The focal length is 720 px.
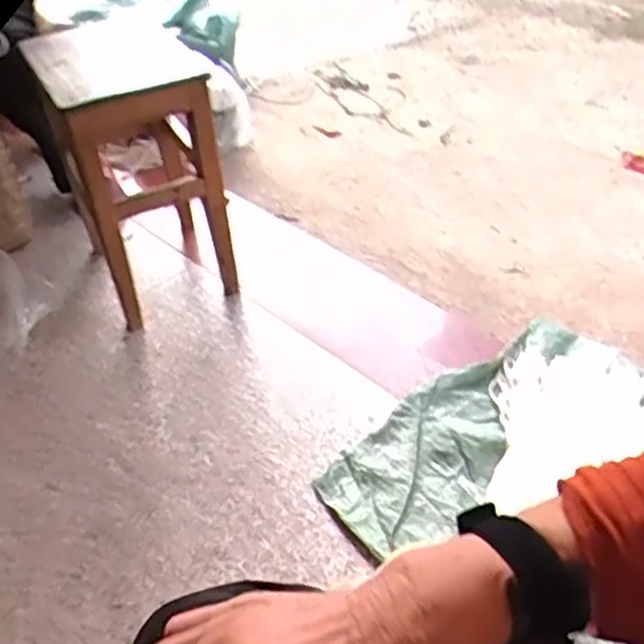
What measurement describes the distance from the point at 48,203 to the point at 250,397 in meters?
0.84

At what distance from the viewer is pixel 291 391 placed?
117.9 centimetres

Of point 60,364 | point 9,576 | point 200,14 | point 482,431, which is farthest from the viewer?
point 200,14

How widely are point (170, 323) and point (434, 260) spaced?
56.5 cm

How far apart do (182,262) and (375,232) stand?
444 mm

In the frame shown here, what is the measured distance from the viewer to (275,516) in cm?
98.3

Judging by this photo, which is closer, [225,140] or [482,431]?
[482,431]

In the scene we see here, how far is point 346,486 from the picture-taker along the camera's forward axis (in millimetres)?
1020

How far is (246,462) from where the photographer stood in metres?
1.06

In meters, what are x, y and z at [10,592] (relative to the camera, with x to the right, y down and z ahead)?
(-0.390, 0.339, 0.905)

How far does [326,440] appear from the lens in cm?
109.5

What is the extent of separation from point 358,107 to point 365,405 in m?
1.52

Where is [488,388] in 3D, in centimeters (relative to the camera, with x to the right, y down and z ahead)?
(26.4, 10.5, 114.9)

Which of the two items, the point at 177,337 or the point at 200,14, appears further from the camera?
the point at 200,14

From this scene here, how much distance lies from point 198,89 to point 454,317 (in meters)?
0.60

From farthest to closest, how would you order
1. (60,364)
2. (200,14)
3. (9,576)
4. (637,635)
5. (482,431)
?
(200,14), (60,364), (482,431), (9,576), (637,635)

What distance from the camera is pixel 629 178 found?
2.22m

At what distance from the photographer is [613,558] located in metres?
0.32

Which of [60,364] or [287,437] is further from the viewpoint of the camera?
[60,364]

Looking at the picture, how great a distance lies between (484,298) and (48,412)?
847mm

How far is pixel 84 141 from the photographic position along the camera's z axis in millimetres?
1092

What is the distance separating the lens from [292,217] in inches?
64.42

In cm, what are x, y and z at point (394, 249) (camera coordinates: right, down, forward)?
(15.5, -15.5, 154.7)
